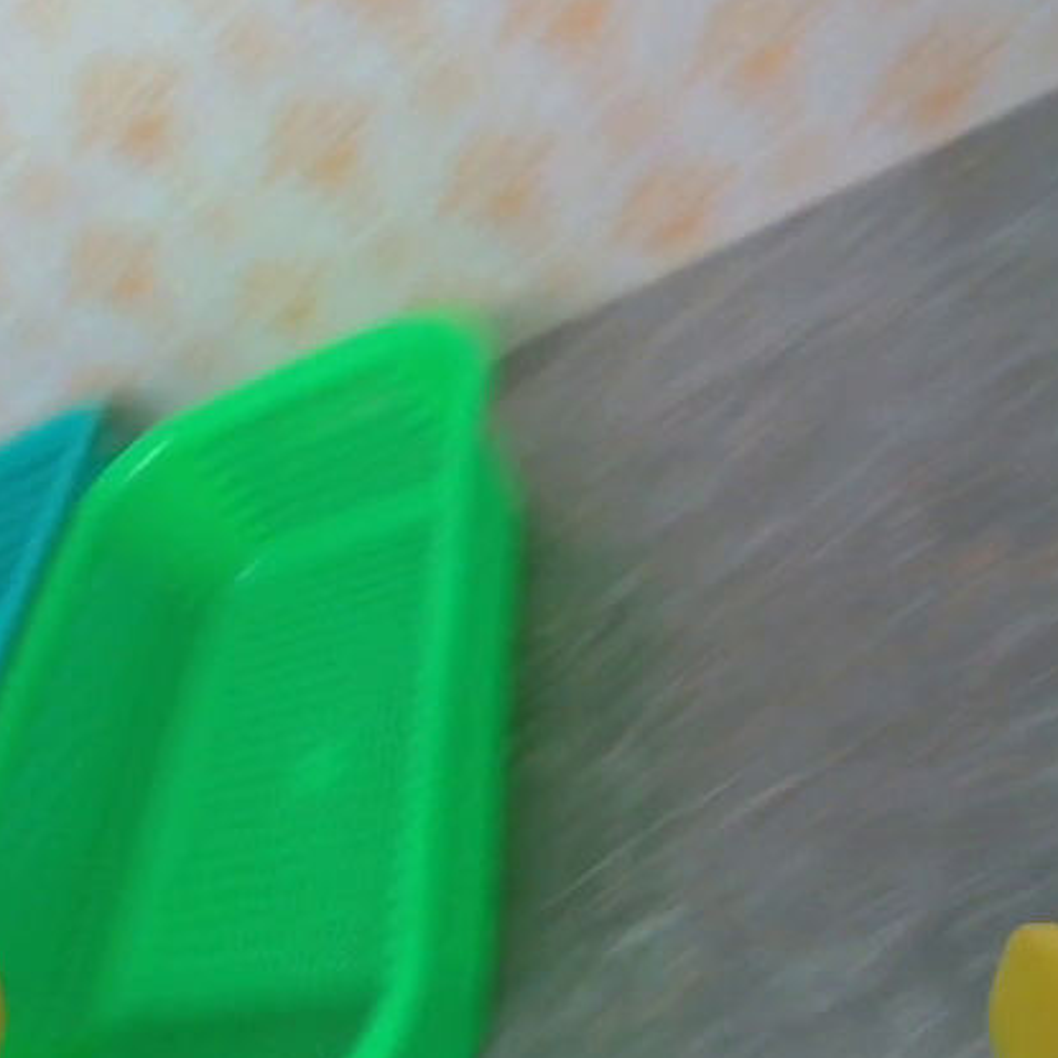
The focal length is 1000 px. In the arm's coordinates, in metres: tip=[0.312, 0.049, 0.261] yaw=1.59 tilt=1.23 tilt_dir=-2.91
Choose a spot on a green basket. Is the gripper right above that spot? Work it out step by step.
Green basket: at (220, 852)
Where the gripper would land: below the image
Gap right in the image ≈ -0.284 m
Gap up in the image ≈ 0.183 m
Image right, in the arm's axes = (cos(yaw), sin(yaw)) = (cos(1.59), sin(1.59)) = (-0.019, 1.000)
Image up, in the arm's axes = (-sin(yaw), cos(yaw)) = (-1.000, -0.019)
Move = gap right · image right + gap up · image up = -0.284 · (-0.019, 1.000) + 0.183 · (-1.000, -0.019) = (-0.178, -0.287) m
Goal = tip + move = (0.312, 0.049) + (-0.178, -0.287) = (0.134, -0.238) m
Length of the move = √((-0.178)² + (-0.287)²) = 0.338 m
Lined up (within 0.02 m)? 0.338 ≥ 0.02, so no
